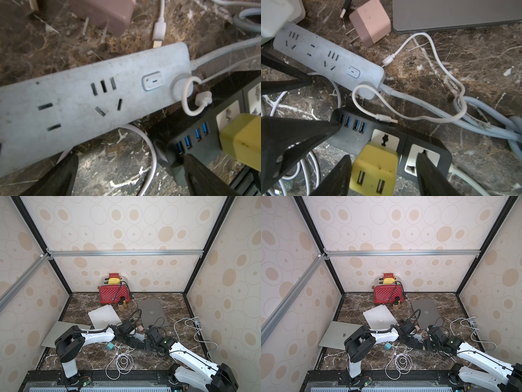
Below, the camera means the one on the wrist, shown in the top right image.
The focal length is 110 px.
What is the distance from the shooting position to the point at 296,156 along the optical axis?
0.101 meters

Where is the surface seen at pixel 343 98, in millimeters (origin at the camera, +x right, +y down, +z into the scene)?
(-79, 1, 173)

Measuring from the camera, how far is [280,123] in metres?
0.075

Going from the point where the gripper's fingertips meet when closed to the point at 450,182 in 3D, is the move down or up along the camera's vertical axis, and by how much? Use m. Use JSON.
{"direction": "down", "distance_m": 0.061}

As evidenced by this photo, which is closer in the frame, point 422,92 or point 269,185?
point 269,185

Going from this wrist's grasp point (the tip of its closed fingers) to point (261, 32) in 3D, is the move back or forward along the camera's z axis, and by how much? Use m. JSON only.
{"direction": "back", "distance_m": 0.029}

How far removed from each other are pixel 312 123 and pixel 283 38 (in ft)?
0.468

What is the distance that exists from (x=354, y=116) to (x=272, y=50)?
200mm

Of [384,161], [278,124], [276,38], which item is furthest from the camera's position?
[276,38]

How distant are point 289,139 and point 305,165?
0.148 meters

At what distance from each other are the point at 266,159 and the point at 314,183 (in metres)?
0.157

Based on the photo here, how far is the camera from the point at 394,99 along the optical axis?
0.167m

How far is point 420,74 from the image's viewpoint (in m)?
0.164

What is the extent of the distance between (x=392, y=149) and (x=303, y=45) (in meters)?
0.180

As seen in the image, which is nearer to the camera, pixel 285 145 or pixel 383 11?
pixel 285 145

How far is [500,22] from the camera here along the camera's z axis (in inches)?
5.72

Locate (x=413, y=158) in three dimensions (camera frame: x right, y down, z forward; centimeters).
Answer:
(2.6, 6.8, 13.5)

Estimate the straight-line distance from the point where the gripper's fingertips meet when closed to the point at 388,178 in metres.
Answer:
0.013

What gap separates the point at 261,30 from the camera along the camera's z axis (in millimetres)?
65

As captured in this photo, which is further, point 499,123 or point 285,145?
point 499,123

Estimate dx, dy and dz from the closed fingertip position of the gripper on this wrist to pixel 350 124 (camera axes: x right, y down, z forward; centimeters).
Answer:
(-4.8, -1.7, 4.5)

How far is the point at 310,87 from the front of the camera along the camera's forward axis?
0.580 feet

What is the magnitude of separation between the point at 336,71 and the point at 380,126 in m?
0.090

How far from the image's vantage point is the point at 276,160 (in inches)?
2.92

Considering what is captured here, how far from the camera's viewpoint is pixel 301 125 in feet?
0.291

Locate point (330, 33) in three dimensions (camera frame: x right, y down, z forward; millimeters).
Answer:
(-101, -99, 174)

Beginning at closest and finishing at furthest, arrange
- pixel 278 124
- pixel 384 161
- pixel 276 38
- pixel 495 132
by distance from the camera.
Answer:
1. pixel 278 124
2. pixel 384 161
3. pixel 495 132
4. pixel 276 38
